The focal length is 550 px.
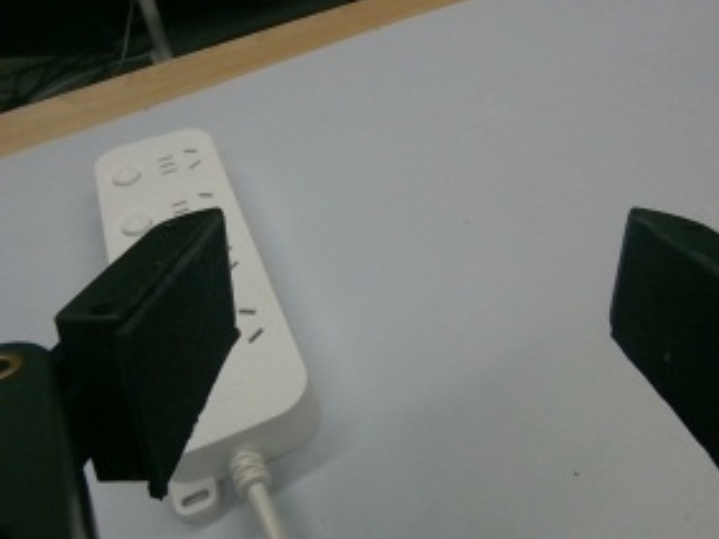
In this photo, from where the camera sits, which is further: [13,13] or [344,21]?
[13,13]

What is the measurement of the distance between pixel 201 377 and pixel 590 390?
200 millimetres

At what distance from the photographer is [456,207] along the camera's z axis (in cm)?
32.6

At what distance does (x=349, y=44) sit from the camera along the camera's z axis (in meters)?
0.465

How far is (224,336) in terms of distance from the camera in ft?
0.339

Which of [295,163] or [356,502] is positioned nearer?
[356,502]

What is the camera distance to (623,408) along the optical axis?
0.234m

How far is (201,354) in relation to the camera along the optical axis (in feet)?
0.307

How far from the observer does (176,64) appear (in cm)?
49.6

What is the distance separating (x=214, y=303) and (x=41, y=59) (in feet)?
6.528

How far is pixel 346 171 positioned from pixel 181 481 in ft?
0.687

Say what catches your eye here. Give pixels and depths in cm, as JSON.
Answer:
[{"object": "white power strip", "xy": [268, 369], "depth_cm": 22.3}]

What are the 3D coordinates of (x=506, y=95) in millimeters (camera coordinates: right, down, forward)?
(109, -128, 400)

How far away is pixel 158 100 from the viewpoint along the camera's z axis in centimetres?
45.8

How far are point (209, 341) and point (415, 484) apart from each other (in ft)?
0.504

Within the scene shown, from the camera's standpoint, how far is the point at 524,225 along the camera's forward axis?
31.1 centimetres

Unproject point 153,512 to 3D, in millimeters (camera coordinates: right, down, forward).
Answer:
(-82, 97, 224)

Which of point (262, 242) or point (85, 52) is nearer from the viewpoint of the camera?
point (262, 242)
